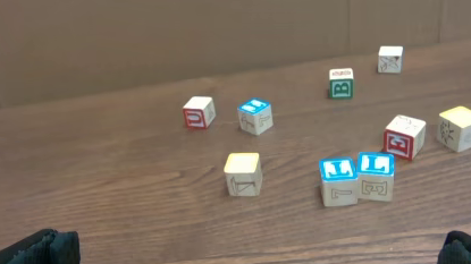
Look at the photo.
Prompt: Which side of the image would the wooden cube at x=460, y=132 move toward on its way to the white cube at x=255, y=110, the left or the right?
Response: left

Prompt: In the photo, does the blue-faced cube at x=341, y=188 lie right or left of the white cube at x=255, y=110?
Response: right

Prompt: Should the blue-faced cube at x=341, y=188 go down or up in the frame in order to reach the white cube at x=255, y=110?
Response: up

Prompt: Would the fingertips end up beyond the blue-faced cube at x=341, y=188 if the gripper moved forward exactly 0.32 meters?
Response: yep

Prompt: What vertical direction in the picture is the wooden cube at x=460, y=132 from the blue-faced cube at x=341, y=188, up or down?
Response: up

